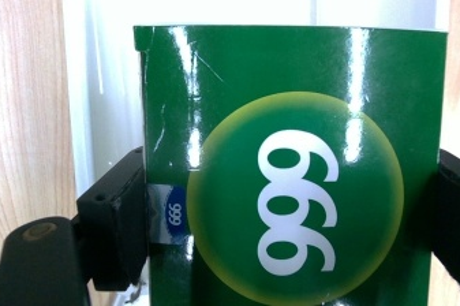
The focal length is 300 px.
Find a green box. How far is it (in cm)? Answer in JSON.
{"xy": [294, 111], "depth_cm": 7.3}
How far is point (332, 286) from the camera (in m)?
0.079
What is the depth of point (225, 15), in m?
0.248
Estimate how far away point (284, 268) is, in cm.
7.8
